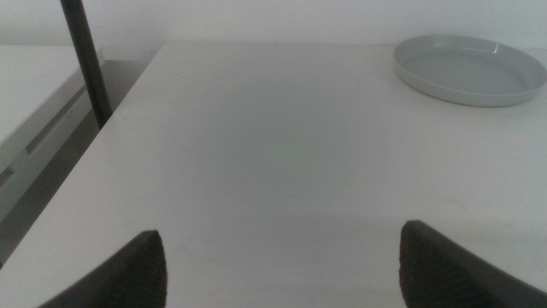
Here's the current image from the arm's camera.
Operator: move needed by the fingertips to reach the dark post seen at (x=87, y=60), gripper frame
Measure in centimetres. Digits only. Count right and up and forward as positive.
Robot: (-19.1, +1.4, +30.2)
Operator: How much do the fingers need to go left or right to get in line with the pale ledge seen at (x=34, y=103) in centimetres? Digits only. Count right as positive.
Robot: -28.0
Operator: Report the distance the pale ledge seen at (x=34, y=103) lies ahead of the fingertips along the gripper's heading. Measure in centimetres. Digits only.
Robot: 34.5
